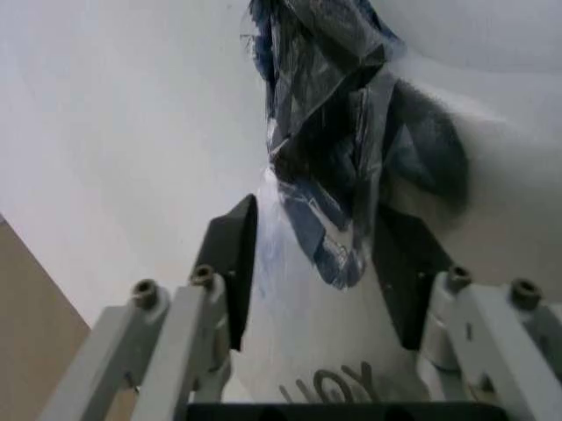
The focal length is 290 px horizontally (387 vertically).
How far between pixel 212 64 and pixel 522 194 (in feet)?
0.542

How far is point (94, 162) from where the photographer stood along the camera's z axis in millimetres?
322

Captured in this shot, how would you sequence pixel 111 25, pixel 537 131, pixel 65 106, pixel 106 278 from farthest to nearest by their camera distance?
pixel 106 278, pixel 65 106, pixel 111 25, pixel 537 131

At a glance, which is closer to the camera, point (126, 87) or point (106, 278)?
point (126, 87)

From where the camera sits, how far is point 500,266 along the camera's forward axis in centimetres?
10.8

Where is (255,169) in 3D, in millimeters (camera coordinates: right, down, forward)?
(-16, -23, 197)

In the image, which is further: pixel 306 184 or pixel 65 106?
pixel 65 106

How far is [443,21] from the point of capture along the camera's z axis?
0.377 feet

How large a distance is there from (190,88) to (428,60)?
0.150 metres

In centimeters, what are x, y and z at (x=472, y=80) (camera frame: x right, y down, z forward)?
(7.6, -3.9, 11.1)

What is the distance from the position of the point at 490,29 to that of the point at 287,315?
0.506 ft

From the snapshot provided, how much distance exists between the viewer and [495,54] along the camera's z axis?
0.361 ft

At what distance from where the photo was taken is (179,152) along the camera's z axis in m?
0.235

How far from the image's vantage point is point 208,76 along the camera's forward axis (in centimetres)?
18.7

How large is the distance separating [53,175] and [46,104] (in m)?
0.110

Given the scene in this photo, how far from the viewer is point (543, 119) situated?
92 mm

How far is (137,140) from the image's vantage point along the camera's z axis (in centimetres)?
26.1

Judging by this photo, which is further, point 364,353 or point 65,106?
point 65,106

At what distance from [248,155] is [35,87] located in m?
0.292

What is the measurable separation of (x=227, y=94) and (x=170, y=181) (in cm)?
10.4

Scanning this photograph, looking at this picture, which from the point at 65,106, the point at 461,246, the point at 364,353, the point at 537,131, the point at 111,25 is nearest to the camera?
the point at 537,131

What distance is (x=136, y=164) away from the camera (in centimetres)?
27.7

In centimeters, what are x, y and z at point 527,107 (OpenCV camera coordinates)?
(8.4, -2.7, 9.5)
